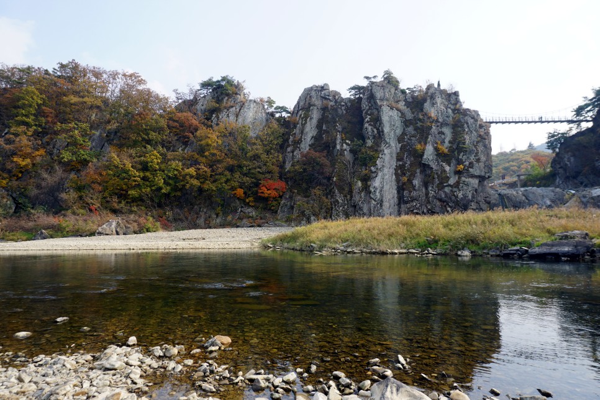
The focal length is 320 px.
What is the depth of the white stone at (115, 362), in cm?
442.2
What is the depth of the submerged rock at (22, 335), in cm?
576.2
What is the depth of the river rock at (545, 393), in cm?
368.9
